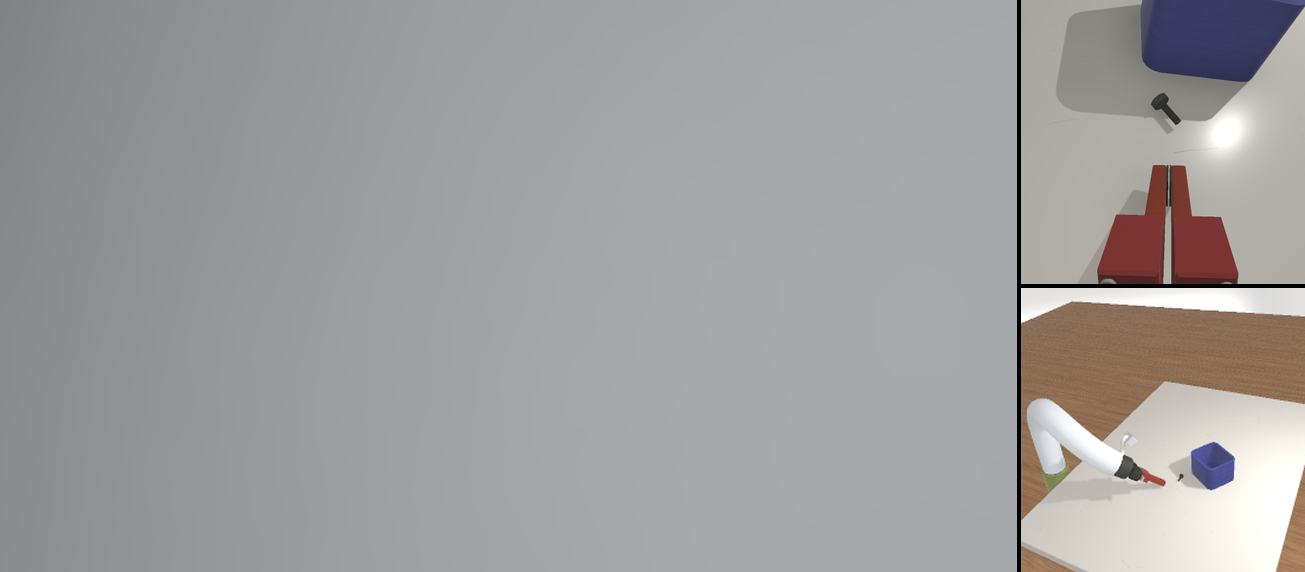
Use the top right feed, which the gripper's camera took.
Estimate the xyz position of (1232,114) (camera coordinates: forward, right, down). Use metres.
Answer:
(0.232, 0.061, -0.024)

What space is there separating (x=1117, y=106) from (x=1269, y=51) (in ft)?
0.455

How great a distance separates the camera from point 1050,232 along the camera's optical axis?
15.5cm

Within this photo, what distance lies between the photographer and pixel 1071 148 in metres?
0.184

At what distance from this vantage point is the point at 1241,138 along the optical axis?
0.728 ft

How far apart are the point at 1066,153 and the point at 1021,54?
98mm

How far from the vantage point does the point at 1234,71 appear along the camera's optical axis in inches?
9.55

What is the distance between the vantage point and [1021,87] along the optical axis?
0.198 meters

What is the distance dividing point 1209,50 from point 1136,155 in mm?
107

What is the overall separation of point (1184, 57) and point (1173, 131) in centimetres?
6.6

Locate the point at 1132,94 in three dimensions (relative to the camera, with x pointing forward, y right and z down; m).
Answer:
(0.218, -0.026, -0.039)

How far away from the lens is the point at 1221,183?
19.6cm

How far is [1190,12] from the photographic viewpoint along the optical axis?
18.8 centimetres

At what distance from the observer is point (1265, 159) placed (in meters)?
0.217

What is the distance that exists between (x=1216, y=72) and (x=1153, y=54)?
0.061 meters

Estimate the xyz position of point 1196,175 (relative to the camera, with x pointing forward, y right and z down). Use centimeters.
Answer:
(19.5, 2.5, 2.5)

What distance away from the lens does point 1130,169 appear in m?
0.186
